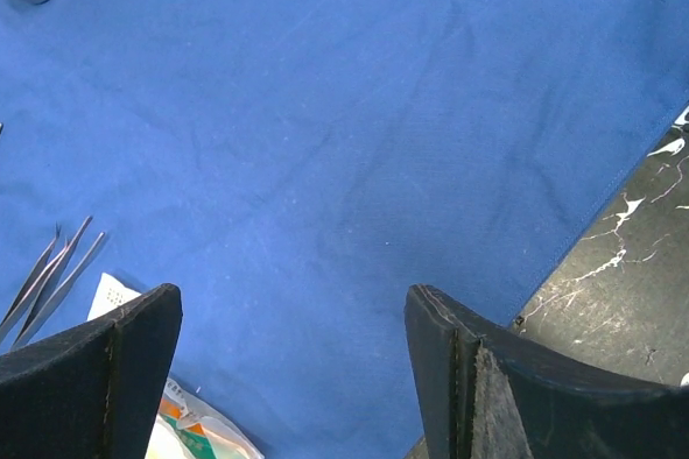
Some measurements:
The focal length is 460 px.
Question: gap between jaw tips and the tweezers at (40, 291)?
A: 17 centimeters B: 27 centimeters
Answer: B

